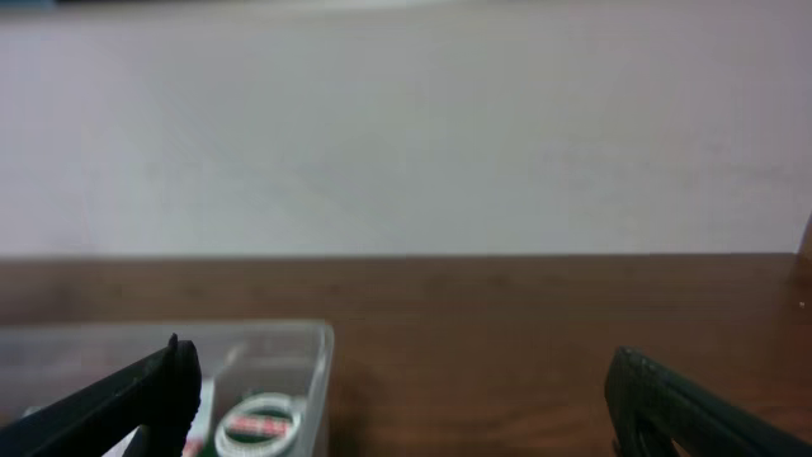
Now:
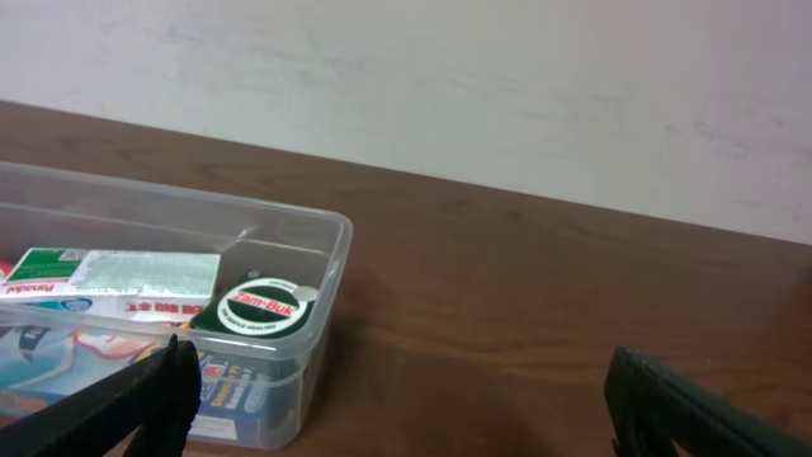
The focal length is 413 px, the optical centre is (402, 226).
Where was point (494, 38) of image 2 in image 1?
[442, 125]
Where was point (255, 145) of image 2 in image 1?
[241, 257]
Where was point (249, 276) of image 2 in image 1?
[244, 396]
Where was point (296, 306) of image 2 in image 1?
[290, 421]
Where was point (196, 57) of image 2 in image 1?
[176, 188]
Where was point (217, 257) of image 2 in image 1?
[211, 381]
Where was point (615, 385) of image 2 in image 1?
on the gripper
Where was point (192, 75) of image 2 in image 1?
[174, 204]
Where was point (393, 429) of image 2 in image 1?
out of view
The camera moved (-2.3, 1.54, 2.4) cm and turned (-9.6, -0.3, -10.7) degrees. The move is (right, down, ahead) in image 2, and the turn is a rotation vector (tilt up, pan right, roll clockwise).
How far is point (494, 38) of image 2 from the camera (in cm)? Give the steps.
In image 1: (442, 125)
Lens distortion: small
Corrected for the turn = (442, 125) rotated by (9.6, 0.3, 10.7) degrees = (472, 58)
Shift in x = 472 - 494 = -22 px
Pixels from centre = 472 - 402 = 70 px
Depth = (focal length × move right - pixels from centre × move ahead) / shift = (413 × (-2.3) - 70 × 2.4) / (-22) = (-949.9 - 168) / (-22) = -1117.9 / (-22) = 50.8 cm
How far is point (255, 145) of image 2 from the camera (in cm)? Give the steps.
In image 1: (241, 257)
Lens distortion: small
Corrected for the turn = (241, 257) rotated by (9.6, 0.3, 10.7) degrees = (246, 158)
Shift in y = 158 - 145 = 13 px
Pixels from centre = 158 - 226 = -68 px
Depth = (focal length × move down - pixels from centre × move ahead) / shift = (413 × 1.54 - (-68) × 2.4) / 13 = (636.02 - (-163.2)) / 13 = 799.22 / 13 = 61.5 cm
